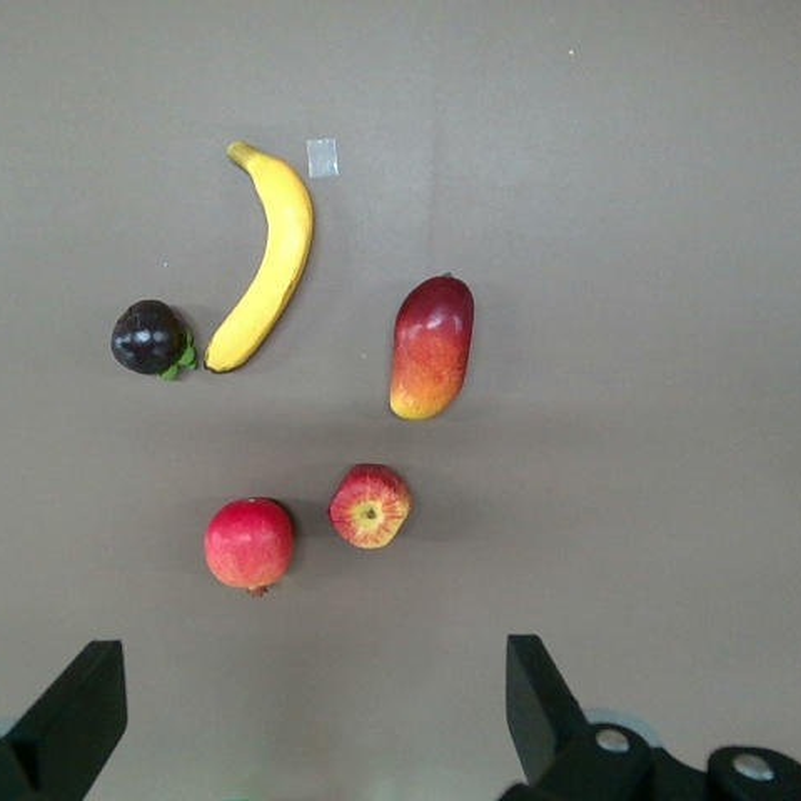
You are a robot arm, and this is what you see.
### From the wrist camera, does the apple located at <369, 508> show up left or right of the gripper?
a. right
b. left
a.

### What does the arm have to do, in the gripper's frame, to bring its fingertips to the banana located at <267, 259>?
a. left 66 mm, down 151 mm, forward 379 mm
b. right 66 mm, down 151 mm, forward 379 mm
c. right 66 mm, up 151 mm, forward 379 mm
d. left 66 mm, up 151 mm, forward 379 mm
d.

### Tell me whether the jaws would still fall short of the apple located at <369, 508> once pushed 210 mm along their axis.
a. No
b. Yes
b.

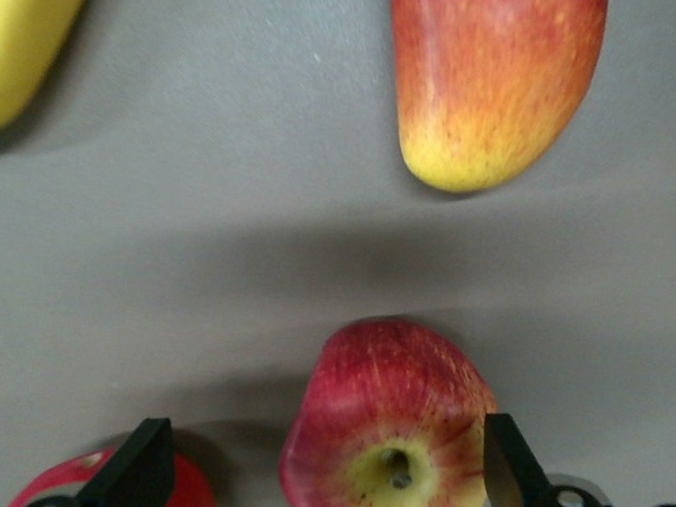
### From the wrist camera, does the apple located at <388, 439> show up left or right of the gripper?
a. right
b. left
a.

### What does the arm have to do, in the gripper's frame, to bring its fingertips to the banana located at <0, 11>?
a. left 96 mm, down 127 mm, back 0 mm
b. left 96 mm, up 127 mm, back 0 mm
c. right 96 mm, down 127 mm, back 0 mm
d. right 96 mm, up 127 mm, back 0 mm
b.

